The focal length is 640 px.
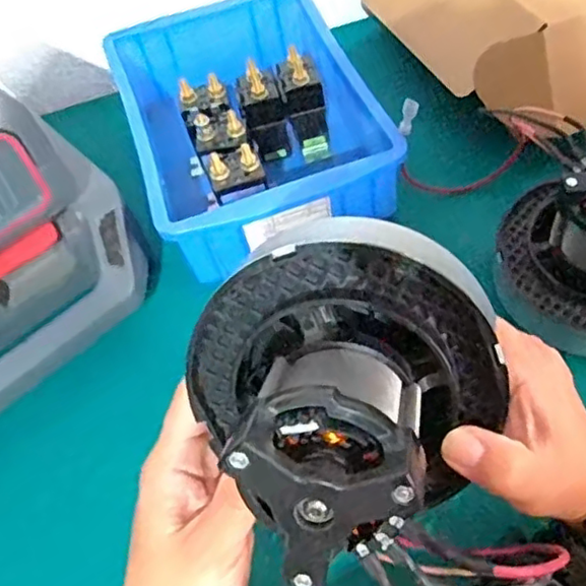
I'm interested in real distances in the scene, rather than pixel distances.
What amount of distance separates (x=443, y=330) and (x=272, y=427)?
8.0 centimetres

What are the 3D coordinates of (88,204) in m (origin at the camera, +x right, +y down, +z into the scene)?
(-0.131, -0.059, 0.440)

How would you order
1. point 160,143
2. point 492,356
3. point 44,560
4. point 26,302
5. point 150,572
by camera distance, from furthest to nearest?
point 160,143 → point 44,560 → point 26,302 → point 150,572 → point 492,356

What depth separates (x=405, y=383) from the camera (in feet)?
0.78

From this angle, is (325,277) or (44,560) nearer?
(325,277)

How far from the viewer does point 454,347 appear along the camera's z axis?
24.3 centimetres

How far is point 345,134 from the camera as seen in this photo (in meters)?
0.52

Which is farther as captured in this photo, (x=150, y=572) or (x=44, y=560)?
(x=44, y=560)

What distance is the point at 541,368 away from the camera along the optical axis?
265mm

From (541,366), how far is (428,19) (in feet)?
1.21

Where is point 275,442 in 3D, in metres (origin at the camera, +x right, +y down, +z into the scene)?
(-0.004, 0.045, 0.198)

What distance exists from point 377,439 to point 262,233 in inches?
11.11

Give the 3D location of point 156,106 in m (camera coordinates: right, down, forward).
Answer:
(-0.117, -0.166, 0.582)

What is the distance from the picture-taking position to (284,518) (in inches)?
7.93

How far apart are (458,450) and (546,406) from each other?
0.05 metres

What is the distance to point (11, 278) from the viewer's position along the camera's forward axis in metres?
0.45

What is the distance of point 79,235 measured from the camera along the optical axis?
0.46 meters

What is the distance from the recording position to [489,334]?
0.763 feet

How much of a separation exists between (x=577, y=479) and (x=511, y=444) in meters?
0.04

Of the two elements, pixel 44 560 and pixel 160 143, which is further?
pixel 160 143

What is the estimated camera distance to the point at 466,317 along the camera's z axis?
0.23 meters

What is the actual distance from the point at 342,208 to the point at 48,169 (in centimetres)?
19.2

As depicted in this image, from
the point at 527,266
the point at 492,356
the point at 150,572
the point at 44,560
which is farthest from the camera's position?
the point at 44,560
